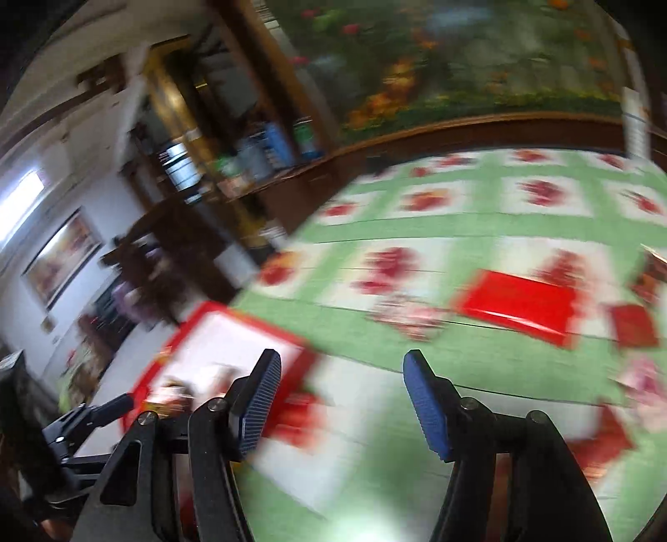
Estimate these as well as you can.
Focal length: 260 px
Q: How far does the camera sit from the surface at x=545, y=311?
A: 15.8 cm
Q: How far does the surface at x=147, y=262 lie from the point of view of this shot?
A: 255.0 cm
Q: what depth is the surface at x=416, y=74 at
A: 87.3 cm
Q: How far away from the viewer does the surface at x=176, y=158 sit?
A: 304.7 cm
